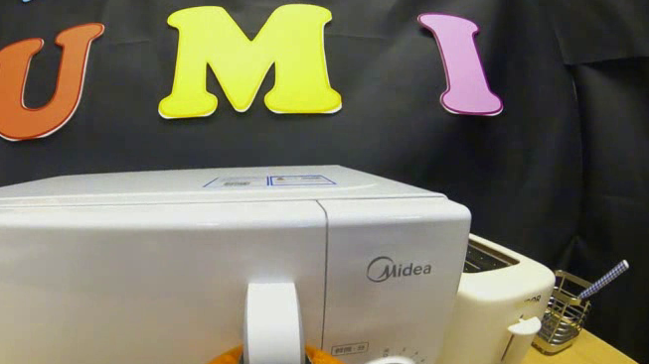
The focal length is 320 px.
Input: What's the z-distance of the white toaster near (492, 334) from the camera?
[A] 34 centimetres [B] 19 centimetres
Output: B
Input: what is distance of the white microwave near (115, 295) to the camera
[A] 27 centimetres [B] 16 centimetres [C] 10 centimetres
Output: C
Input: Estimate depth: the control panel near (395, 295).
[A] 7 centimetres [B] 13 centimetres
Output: B
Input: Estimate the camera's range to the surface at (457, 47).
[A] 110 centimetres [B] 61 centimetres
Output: B
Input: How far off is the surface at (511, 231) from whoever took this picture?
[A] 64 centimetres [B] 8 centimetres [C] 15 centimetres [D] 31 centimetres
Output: A
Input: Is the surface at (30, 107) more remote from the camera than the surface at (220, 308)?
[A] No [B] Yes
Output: B
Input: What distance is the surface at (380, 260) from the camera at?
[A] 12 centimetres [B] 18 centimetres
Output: A
